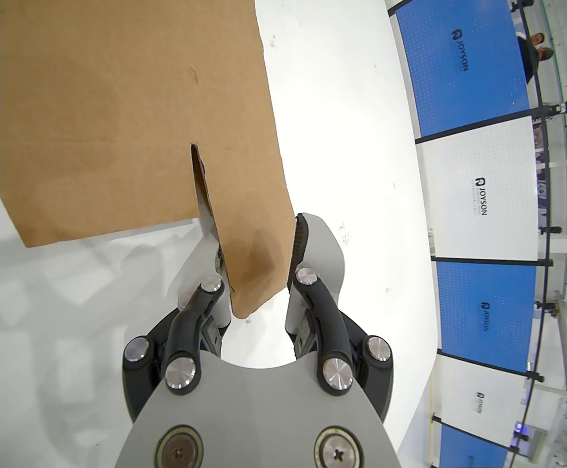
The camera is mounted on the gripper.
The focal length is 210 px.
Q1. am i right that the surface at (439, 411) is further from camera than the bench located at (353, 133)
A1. yes

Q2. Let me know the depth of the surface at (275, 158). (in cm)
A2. around 16.6cm

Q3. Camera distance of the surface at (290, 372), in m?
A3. around 0.061m

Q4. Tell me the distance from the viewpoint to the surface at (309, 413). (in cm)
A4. around 5.2cm

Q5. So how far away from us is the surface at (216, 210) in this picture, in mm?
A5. around 133mm

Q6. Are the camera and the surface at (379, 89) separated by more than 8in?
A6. yes

